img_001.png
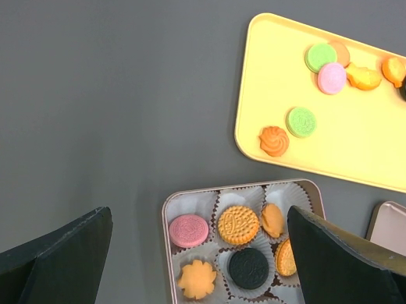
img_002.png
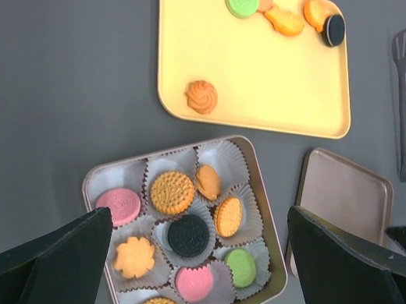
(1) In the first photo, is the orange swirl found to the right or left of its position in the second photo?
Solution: Right.
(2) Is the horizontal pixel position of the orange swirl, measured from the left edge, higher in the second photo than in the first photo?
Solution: No.
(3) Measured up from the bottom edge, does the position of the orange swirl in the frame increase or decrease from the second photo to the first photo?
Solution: Decrease.
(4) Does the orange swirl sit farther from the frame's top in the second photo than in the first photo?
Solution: No.
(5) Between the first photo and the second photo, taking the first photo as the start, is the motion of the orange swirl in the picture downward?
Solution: No.
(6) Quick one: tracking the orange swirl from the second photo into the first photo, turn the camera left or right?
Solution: Right.
